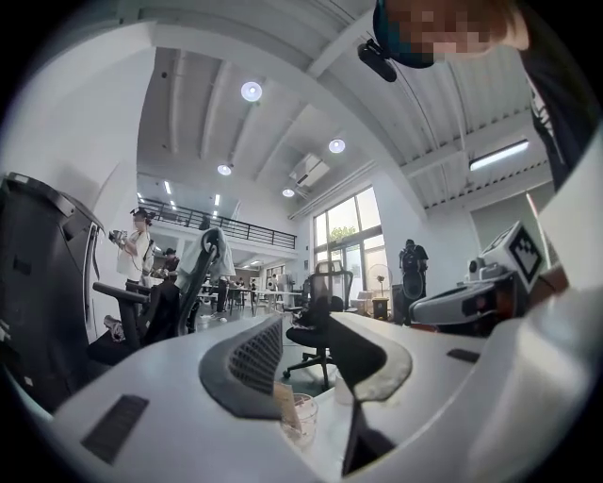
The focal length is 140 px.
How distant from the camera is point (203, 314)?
2905 millimetres

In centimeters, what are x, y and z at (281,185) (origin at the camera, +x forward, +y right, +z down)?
(656.4, -106.0, -271.5)

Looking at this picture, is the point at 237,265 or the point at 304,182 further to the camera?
the point at 237,265

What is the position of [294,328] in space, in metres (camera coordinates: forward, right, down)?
(1.143, -0.077, 0.779)

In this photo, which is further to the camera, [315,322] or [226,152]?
[226,152]

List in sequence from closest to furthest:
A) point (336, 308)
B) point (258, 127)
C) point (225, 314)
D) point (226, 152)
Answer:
point (336, 308), point (225, 314), point (258, 127), point (226, 152)

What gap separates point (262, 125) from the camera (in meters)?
4.043

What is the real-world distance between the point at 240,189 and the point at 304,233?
363.9 cm

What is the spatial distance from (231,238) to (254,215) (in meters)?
1.577

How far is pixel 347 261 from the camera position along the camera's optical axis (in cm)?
495.5

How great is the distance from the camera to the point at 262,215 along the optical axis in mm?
6528

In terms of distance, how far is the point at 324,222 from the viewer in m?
6.092

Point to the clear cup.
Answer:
[302, 417]

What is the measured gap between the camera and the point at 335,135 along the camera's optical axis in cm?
415.9

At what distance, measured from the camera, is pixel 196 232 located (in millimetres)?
4547

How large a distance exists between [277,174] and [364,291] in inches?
228.85

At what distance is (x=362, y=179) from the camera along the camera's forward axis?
15.493 ft

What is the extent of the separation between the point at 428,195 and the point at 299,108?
4418 millimetres
